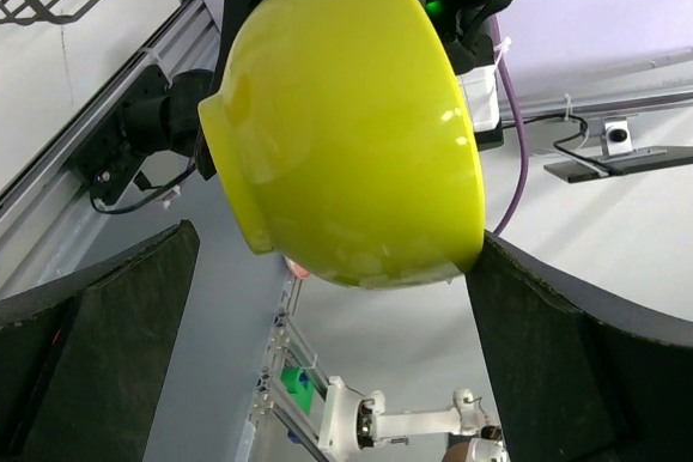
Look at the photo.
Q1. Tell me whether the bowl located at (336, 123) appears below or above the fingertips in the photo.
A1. Above.

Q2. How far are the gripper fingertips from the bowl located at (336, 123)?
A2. 2.0 in.

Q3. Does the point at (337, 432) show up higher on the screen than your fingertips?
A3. No.

